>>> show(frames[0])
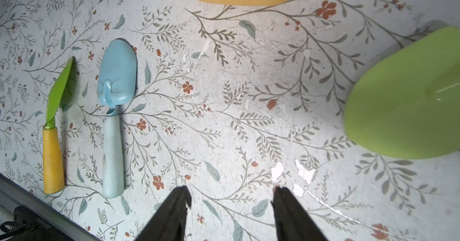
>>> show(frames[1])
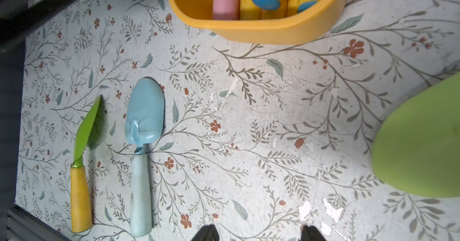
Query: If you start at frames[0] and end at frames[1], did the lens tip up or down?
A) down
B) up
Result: B)
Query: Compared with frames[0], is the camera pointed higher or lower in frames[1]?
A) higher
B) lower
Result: A)
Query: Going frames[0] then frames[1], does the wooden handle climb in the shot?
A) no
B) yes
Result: A)
